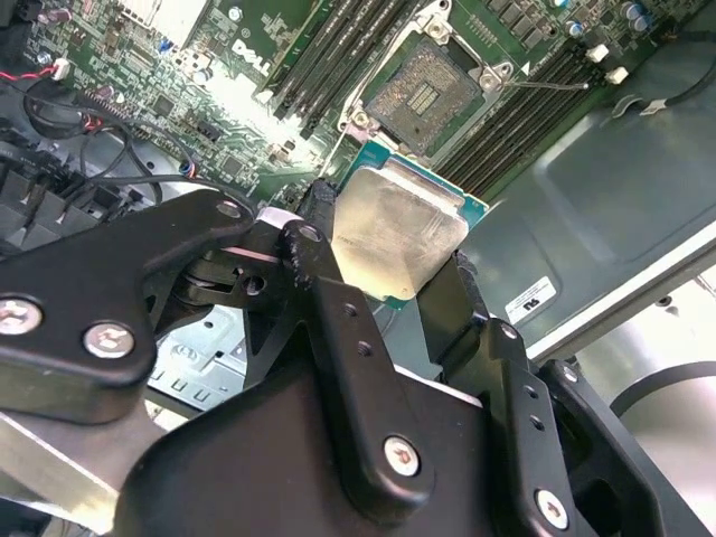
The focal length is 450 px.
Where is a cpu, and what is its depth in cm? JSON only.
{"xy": [396, 235], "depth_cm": 14.3}
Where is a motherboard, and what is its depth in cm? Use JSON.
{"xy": [224, 101], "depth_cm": 29.4}
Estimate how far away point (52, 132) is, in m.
0.289
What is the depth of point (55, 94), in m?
0.289
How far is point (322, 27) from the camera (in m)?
0.263
